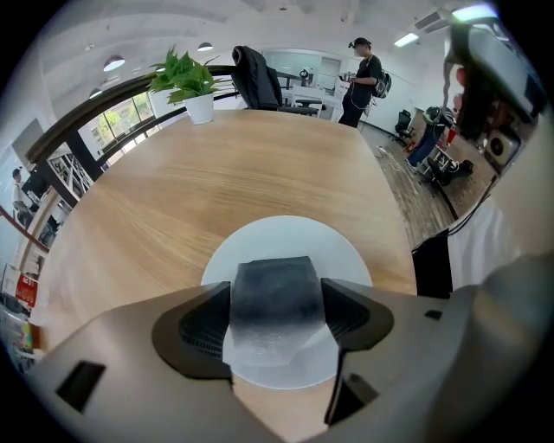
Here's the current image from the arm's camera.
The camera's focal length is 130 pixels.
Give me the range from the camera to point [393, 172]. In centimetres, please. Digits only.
166.6

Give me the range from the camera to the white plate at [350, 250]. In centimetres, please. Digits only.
12.7

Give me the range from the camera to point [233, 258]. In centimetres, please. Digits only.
12.1

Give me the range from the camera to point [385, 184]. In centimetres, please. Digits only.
21.2

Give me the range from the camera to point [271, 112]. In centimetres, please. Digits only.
46.0

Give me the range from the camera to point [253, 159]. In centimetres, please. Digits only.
22.2

